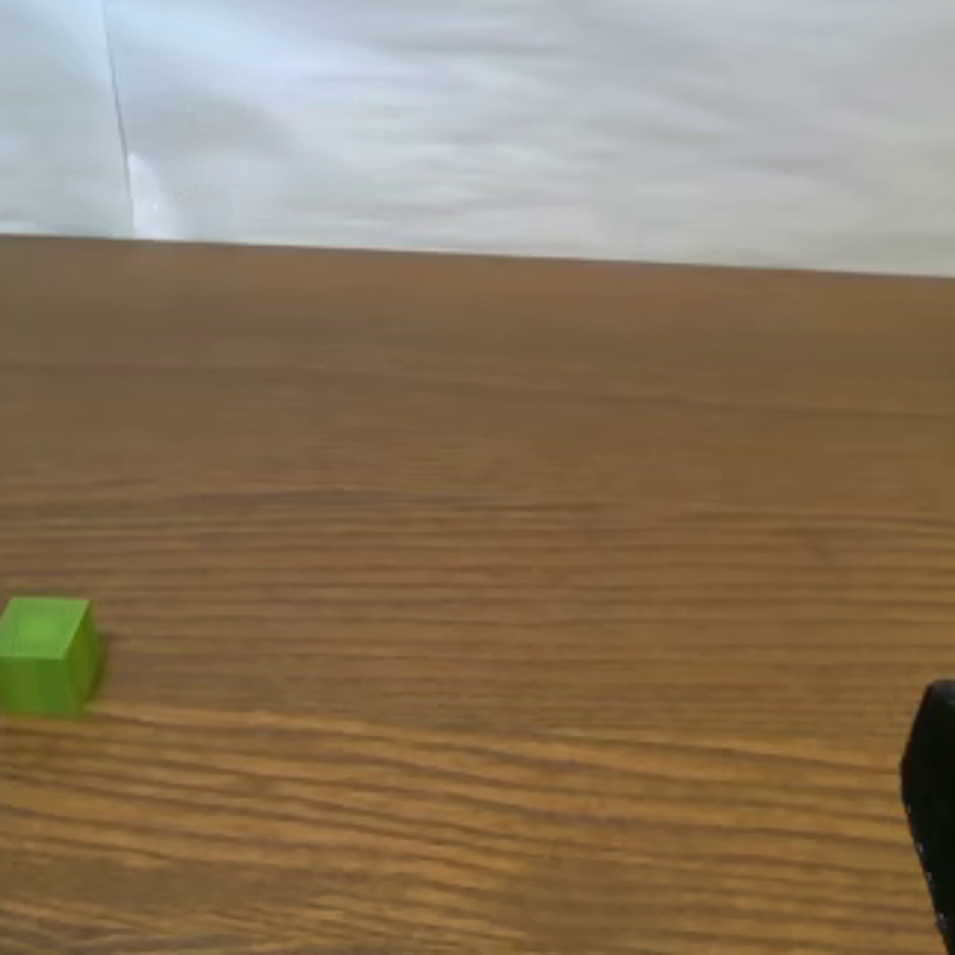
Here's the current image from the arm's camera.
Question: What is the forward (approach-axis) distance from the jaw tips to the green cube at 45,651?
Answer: Something like 15.4 centimetres.

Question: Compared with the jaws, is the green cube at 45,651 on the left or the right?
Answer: Left, judging by the image.

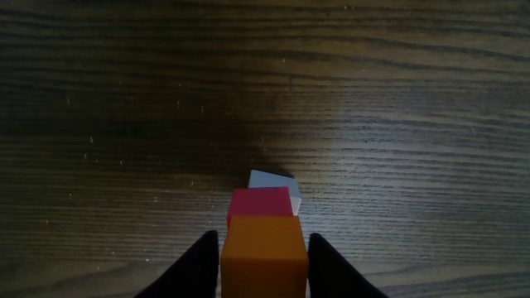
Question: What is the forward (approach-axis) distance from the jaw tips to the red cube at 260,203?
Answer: Something like 2.0 centimetres.

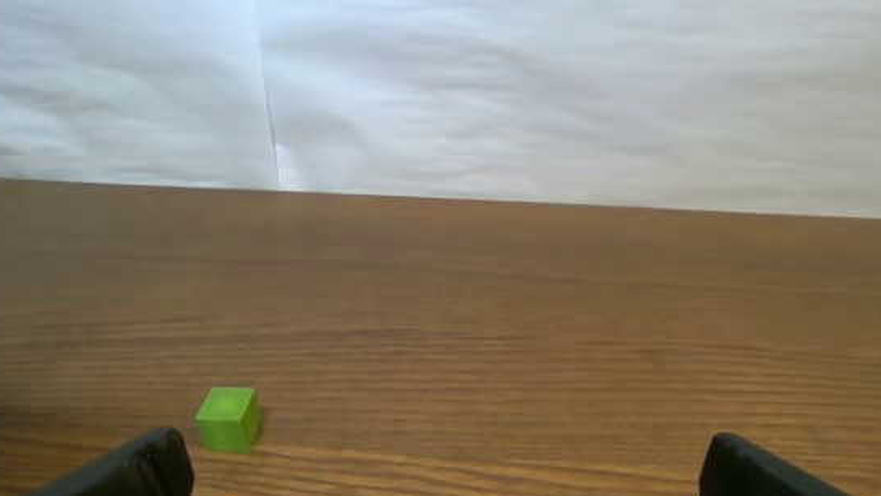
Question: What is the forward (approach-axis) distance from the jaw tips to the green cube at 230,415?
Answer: Something like 15.6 centimetres.

